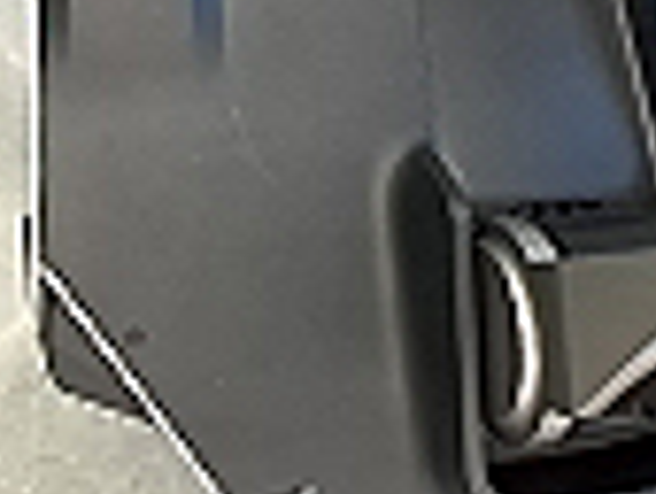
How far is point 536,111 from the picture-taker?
487 millimetres

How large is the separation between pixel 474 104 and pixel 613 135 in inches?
4.45

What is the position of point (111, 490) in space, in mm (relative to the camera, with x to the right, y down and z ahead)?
(-205, 233, 716)

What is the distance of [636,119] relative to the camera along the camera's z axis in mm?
503

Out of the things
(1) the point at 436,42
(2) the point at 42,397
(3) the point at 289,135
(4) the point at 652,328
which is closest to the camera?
(4) the point at 652,328

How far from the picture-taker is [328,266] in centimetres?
40.5

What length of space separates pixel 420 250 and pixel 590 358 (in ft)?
0.380

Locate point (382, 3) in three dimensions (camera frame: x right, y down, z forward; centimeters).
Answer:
(3.4, -15.3, 43.3)

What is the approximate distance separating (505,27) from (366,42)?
130 millimetres

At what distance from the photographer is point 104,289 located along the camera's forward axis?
1.287 feet

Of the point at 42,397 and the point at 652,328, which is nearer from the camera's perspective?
the point at 652,328

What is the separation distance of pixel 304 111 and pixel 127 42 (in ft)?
0.345

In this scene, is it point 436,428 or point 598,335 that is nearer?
point 598,335

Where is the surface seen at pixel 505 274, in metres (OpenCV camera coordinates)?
(0.094, 0.014, 0.362)

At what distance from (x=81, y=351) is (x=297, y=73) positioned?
0.658 feet

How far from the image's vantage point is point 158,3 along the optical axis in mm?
407

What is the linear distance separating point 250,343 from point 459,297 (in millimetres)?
117

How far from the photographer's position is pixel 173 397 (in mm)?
390

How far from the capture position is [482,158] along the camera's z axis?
1.539ft

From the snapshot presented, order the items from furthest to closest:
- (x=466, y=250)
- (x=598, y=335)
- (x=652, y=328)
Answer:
(x=466, y=250) → (x=598, y=335) → (x=652, y=328)

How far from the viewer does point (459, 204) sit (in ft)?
1.251

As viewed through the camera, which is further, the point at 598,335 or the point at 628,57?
the point at 628,57

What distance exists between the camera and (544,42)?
0.499 meters
